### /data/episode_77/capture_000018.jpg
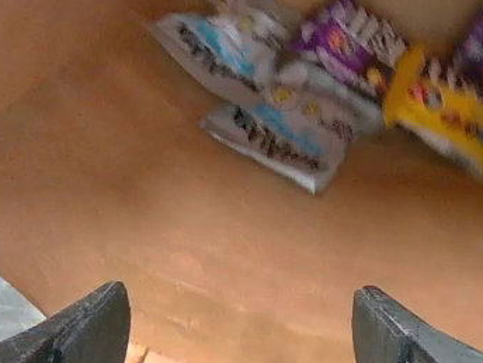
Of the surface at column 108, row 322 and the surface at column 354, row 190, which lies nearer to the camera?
surface at column 108, row 322

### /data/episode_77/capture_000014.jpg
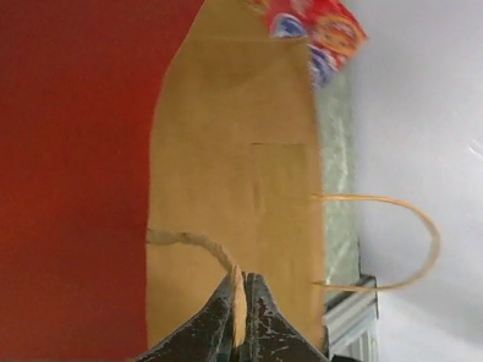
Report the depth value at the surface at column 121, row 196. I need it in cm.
10.9

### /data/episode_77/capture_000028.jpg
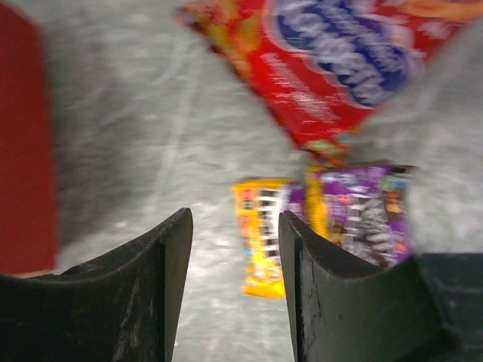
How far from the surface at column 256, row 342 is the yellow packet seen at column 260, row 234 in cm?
14.3

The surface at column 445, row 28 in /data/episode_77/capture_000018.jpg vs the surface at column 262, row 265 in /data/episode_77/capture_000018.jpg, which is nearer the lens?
surface at column 262, row 265 in /data/episode_77/capture_000018.jpg

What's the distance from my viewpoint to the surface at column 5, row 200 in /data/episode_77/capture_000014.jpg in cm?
11.4

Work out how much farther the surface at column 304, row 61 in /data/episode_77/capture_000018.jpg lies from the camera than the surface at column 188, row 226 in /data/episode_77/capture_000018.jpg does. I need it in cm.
9.0

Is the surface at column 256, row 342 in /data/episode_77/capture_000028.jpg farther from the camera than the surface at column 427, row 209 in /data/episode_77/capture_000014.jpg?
no

